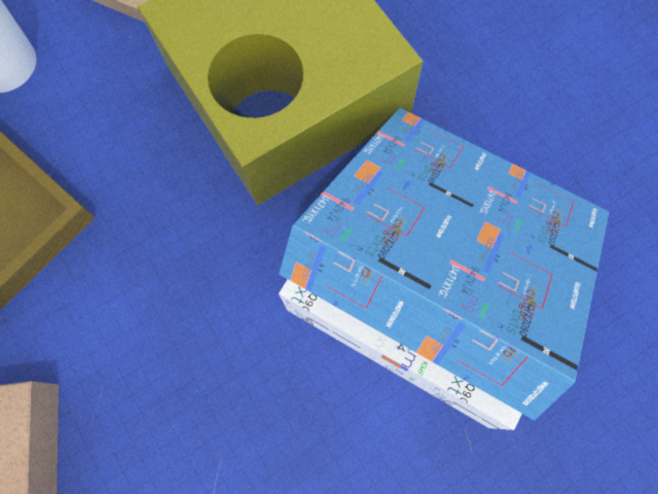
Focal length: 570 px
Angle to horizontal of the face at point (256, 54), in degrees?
~90 deg

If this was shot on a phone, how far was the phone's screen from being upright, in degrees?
~73 deg

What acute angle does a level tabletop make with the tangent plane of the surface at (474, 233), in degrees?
~31 deg

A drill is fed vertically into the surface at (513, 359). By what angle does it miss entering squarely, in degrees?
~59 deg

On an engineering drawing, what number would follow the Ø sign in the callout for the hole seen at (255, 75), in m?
~0.049 m

